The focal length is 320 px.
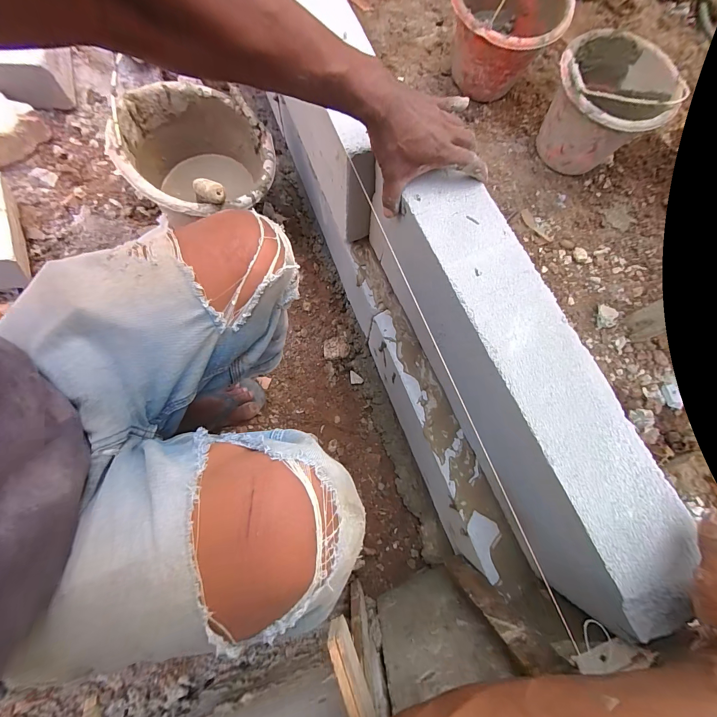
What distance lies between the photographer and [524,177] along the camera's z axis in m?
0.91

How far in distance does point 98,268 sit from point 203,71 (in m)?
0.20

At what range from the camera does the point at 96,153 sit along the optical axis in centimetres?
77.8

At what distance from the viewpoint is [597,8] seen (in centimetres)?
114.3

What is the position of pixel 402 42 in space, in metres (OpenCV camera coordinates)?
(0.144, -1.024, 1.037)

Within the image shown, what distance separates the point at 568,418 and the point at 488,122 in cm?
103.6

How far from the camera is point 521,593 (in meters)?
0.46

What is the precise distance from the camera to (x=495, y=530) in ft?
1.61

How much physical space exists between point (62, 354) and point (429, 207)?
41.1 centimetres

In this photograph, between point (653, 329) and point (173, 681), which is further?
point (653, 329)

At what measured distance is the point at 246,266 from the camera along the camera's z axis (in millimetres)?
307

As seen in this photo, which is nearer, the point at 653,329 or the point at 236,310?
the point at 236,310

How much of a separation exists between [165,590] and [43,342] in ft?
0.80

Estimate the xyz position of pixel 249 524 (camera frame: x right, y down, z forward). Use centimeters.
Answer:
(-7.0, 10.6, 20.4)

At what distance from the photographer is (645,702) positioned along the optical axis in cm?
18.7

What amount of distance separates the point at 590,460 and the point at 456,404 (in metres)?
0.22

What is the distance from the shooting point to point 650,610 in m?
0.29

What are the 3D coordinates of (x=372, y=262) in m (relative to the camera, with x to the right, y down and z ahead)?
(0.025, -0.176, 0.588)

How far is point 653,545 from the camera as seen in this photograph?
0.30 meters

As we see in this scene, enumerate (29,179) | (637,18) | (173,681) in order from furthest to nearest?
(637,18), (29,179), (173,681)

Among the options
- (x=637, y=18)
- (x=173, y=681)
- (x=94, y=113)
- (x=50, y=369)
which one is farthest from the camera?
(x=637, y=18)

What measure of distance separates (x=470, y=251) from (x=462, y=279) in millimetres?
40

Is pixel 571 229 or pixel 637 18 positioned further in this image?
pixel 637 18
